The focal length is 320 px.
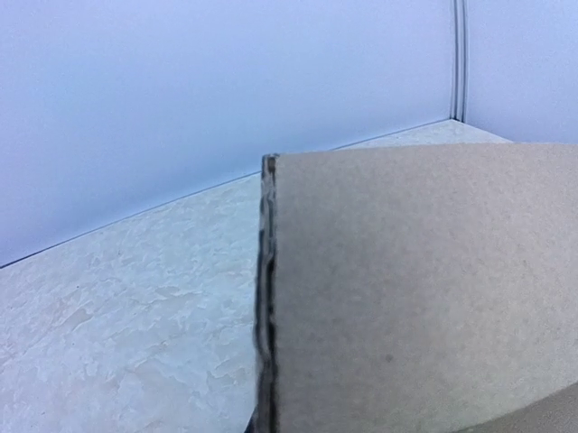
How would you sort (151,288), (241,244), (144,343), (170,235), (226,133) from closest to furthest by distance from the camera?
(144,343) < (151,288) < (241,244) < (170,235) < (226,133)

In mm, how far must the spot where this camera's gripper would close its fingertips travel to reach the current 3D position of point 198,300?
221

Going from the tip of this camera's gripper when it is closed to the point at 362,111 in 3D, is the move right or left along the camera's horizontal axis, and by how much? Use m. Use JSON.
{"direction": "right", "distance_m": 0.142}

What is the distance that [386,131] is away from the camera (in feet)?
2.105

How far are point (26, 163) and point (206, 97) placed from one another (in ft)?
1.021

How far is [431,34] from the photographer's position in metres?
0.577

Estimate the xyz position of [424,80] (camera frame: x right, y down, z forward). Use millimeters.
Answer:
(301, -305, 626)

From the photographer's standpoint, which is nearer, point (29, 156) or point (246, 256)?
point (246, 256)

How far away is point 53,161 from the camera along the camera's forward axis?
395mm

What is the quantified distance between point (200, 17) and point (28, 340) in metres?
0.486

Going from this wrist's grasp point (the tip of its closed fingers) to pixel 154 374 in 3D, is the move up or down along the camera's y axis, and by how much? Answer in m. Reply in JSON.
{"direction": "down", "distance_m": 0.079}

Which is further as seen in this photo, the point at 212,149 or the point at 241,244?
the point at 212,149

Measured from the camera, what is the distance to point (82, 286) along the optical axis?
12.84 inches

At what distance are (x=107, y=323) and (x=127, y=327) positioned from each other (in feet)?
0.091

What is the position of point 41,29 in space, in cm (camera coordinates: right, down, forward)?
(-35.4, -26.8, 30.0)

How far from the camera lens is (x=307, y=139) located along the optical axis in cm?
57.3

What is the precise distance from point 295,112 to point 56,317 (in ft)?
1.574

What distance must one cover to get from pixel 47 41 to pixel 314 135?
48.3 cm

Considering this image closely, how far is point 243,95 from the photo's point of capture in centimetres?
48.6

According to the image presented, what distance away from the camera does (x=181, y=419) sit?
189mm

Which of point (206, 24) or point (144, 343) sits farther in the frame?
point (206, 24)

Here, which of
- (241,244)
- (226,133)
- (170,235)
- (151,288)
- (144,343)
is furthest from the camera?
(226,133)

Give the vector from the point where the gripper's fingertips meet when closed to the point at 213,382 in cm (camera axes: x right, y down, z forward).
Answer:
(-5.9, 7.6, 12.2)

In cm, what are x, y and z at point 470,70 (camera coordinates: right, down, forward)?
(43.6, -35.3, 62.8)

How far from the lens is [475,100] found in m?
0.654

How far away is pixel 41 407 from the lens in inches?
7.36

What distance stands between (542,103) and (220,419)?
743 millimetres
